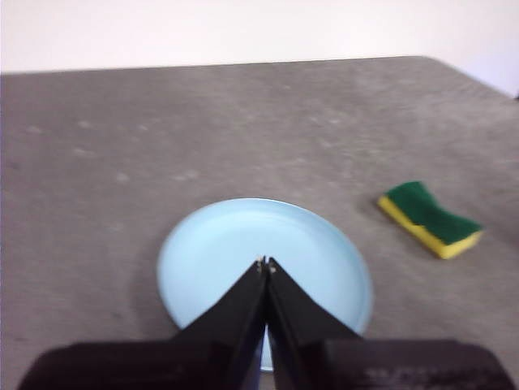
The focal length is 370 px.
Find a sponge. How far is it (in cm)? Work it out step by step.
Position in the image: (448, 233)
Endpoints: (416, 237), (439, 205)
Size in pixels = sqrt((439 - 416)^2 + (237 - 205)^2) = 39 px
True size ≈ 4.6 cm
Depth = focal length * true size / size in pixels = 370 * 4.6 / 39 = 43.6 cm
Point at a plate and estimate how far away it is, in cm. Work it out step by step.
Position in the image: (206, 253)
Endpoints: (158, 261), (366, 267)
Size in pixels = sqrt((366 - 158)^2 + (267 - 261)^2) = 208 px
True size ≈ 20.8 cm
Depth = focal length * true size / size in pixels = 370 * 20.8 / 208 = 37.0 cm
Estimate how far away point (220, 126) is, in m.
0.608
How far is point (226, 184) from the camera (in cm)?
49.1
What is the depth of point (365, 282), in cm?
36.8
